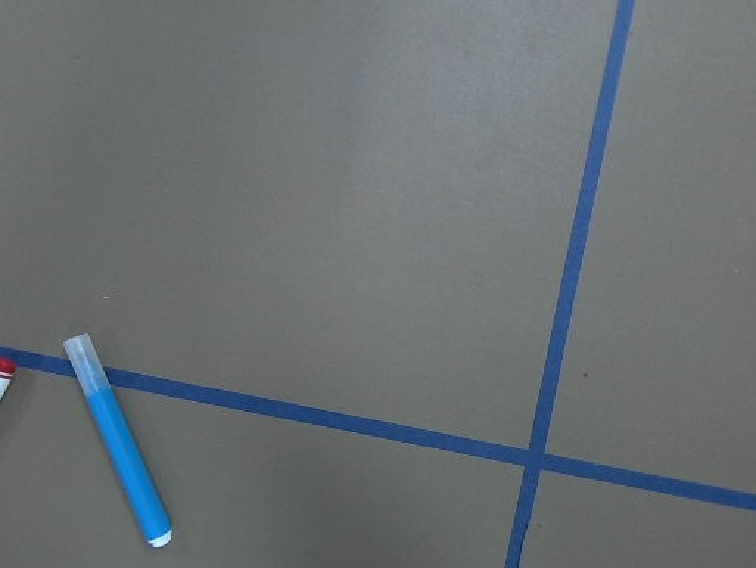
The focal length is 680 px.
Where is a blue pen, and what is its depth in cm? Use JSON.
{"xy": [115, 433], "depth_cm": 40.1}
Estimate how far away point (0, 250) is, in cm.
41.4
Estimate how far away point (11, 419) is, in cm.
41.2
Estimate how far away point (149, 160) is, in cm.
41.7
